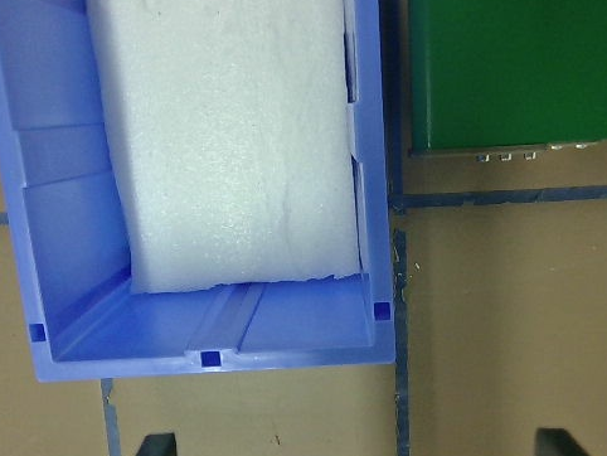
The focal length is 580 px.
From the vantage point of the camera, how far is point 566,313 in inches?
17.35

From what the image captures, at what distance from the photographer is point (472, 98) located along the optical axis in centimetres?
34.6

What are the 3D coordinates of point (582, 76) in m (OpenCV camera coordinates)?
(0.163, -0.089, 0.339)

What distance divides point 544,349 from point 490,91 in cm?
21.7

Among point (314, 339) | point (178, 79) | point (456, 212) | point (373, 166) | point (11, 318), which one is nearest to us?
point (373, 166)

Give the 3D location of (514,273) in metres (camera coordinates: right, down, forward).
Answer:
(0.158, 0.035, 0.436)

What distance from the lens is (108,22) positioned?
389 millimetres

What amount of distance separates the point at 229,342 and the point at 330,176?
0.452ft

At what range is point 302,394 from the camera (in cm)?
46.4

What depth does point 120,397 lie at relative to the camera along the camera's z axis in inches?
18.61

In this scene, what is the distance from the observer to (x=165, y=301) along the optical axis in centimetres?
40.4

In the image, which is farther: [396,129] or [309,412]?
[309,412]

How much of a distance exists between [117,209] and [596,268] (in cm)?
35.3

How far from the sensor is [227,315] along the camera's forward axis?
369mm

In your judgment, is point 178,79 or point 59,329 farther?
point 178,79

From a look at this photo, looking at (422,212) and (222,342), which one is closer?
(222,342)

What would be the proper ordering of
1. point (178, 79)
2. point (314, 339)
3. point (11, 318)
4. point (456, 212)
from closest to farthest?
point (314, 339), point (178, 79), point (456, 212), point (11, 318)

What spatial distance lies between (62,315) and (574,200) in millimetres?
355

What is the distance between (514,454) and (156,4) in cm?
43.2

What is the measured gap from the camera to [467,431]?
1.524ft

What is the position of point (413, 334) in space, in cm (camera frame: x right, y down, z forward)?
(8.5, 8.2, 45.0)

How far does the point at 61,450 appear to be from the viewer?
0.48 meters

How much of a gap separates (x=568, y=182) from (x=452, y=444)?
224 mm
